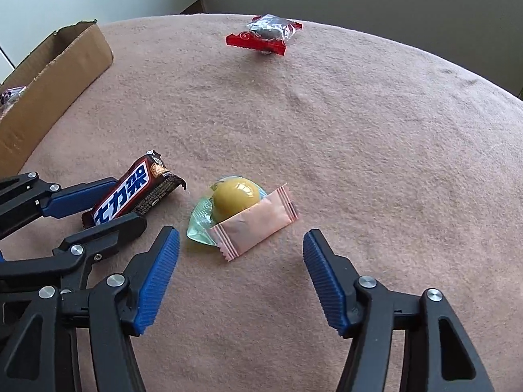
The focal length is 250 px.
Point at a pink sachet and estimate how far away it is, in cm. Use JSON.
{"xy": [254, 222], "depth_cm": 13.0}
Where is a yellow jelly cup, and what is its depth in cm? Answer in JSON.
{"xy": [234, 202], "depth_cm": 13.2}
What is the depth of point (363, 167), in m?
0.146
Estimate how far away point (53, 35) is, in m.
0.280
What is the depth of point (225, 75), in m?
0.210
